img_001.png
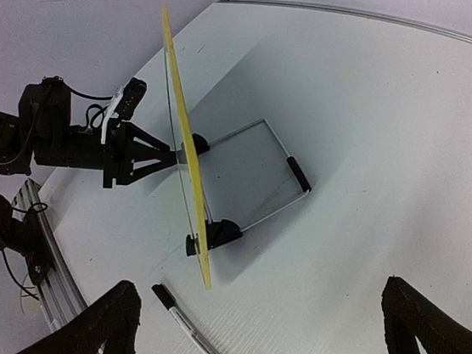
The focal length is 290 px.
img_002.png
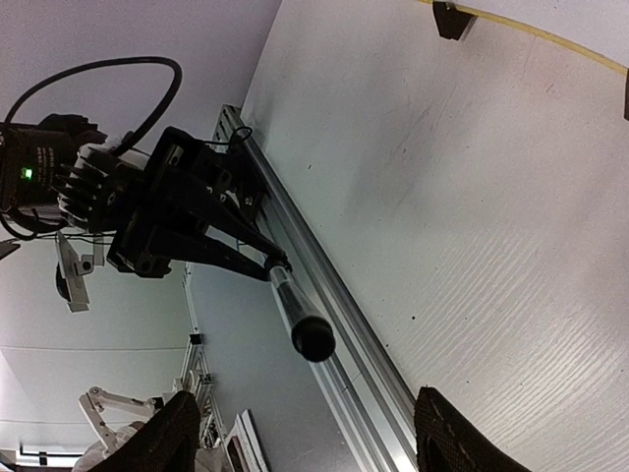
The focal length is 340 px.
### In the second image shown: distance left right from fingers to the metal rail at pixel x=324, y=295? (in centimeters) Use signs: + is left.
-1.7

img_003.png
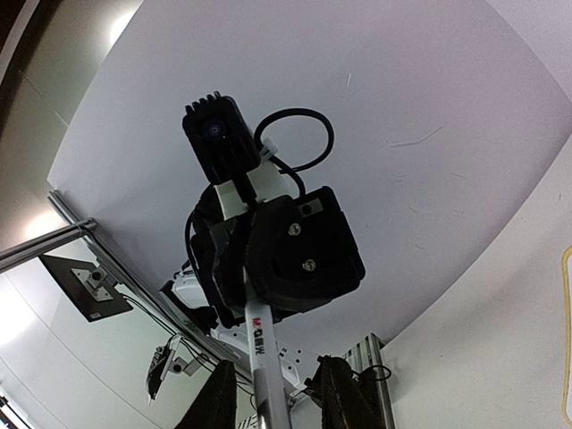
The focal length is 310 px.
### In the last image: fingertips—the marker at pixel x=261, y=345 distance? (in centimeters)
1.2

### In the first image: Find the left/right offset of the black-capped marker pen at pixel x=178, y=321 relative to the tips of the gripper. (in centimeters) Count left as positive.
10.3

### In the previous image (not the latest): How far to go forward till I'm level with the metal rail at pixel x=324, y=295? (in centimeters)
23.1

